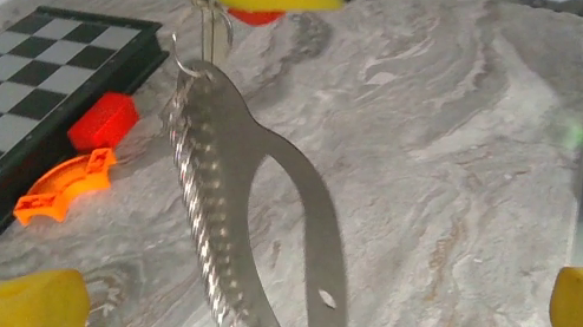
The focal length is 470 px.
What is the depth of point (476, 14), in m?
0.595
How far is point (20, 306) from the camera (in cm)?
7.5
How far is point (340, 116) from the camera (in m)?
0.461
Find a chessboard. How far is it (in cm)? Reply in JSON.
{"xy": [4, 106], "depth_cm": 42.9}
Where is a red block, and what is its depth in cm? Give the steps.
Position in the image: (109, 121)
Opposite edges: (79, 151), (131, 99)
Span in the image = sqrt((131 - 79)^2 + (151 - 99)^2) = 74 px
True span ≈ 6.7 cm
Distance from the camera = focal length * true span / span in the image = 470 * 6.7 / 74 = 42.6 cm
